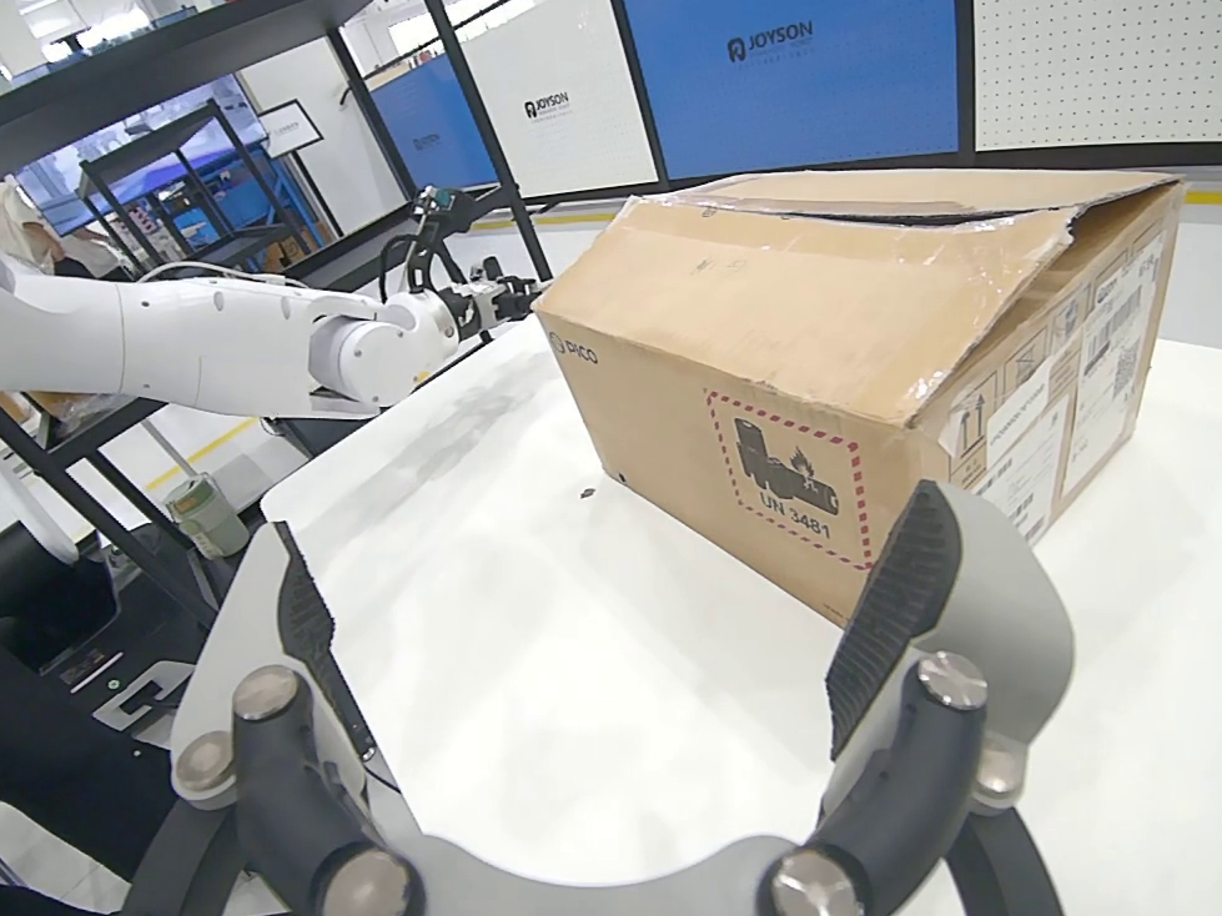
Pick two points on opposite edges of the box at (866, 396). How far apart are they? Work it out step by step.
Actual span ≈ 36.4 cm
Opposite edges: (574, 396), (1140, 396)
Span in pixels = 1140 - 574 = 566 px
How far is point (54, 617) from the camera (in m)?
1.197
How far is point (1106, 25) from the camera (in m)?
1.547
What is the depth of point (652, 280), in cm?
36.6
